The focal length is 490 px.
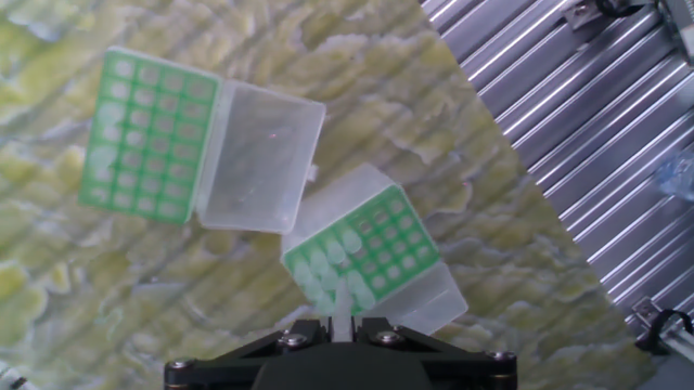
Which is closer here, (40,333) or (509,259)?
(40,333)

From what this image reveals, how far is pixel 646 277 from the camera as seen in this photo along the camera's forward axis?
68.2 cm

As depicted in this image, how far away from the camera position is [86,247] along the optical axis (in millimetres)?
535

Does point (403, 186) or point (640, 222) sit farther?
point (640, 222)

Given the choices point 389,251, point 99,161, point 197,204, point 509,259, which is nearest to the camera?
point 99,161

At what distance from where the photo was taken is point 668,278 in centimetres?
68.8

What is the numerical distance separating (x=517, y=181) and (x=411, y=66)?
0.197m

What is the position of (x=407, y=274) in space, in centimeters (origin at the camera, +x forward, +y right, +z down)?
(45.9, 5.3, 7.9)

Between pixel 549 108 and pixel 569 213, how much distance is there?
142 millimetres

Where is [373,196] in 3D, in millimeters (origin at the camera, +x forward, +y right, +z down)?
(446, 21, 6)

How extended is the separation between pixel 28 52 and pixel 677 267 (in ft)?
2.729

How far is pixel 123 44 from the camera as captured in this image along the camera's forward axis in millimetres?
489

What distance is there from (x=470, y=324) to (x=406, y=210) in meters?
0.280

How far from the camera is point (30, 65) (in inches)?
18.89

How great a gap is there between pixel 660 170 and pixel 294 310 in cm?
50.2

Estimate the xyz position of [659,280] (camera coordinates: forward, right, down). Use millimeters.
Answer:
(687, 432, 125)

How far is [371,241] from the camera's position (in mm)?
445

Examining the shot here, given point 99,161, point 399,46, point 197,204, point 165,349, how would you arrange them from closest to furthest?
point 99,161
point 197,204
point 399,46
point 165,349

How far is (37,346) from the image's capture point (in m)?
0.554

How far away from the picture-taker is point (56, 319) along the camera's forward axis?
1.805 feet

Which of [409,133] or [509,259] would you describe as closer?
[409,133]

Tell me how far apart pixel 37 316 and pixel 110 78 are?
12.99 inches

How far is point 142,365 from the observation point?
22.94 inches
